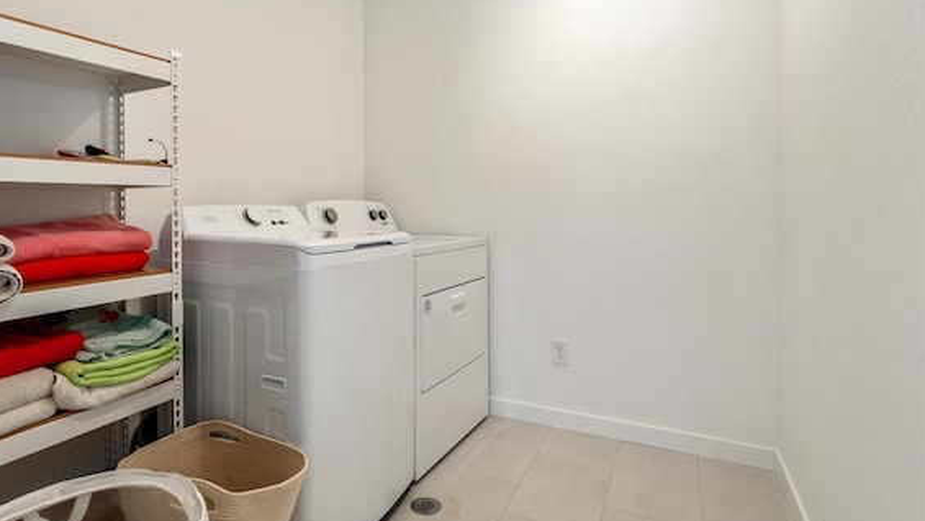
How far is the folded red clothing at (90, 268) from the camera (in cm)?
119.6
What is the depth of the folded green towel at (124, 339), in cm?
133.5
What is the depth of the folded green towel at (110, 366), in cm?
121.7
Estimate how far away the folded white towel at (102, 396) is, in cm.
114.7
